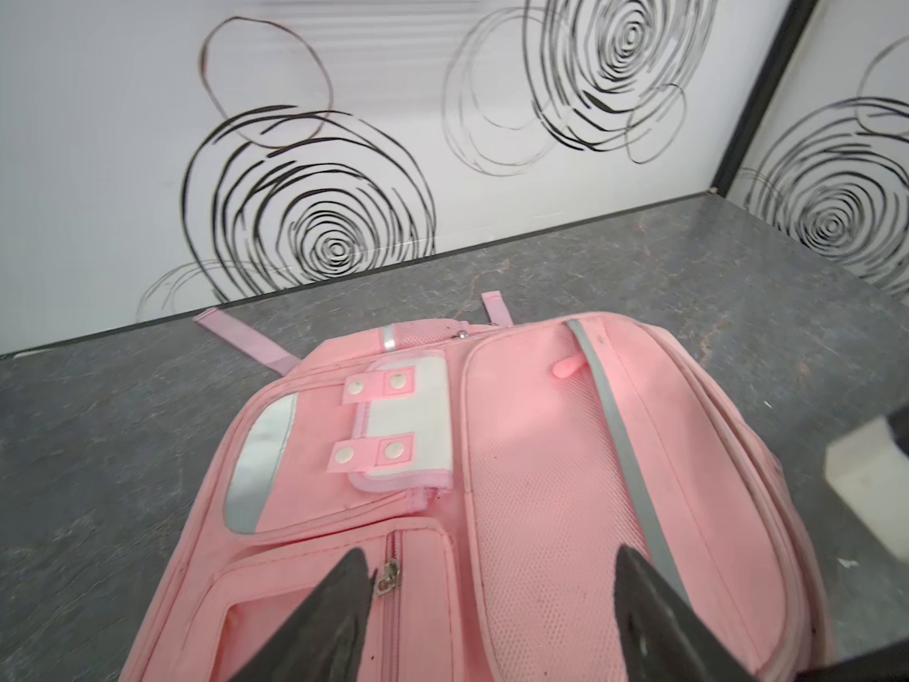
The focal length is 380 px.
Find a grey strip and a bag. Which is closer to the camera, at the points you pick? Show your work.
Grey strip: at (658, 545), depth ≈ 18.8 cm
Bag: at (484, 453), depth ≈ 24.5 cm
Depths: 18.8 < 24.5
Answer: grey strip
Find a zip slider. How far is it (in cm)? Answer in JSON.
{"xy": [390, 574], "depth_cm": 20.6}
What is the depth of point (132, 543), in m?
0.302
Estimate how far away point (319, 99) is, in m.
0.441
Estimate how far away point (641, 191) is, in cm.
72.4
